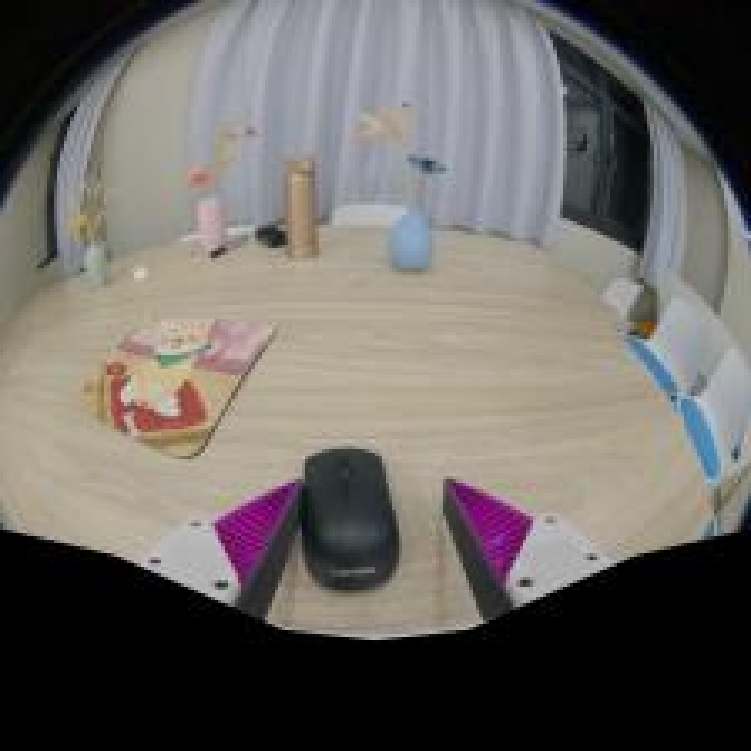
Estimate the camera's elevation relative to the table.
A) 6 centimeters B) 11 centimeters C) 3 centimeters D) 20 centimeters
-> D
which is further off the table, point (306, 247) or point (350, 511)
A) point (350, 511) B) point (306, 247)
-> A
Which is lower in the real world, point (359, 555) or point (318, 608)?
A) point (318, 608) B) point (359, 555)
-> A
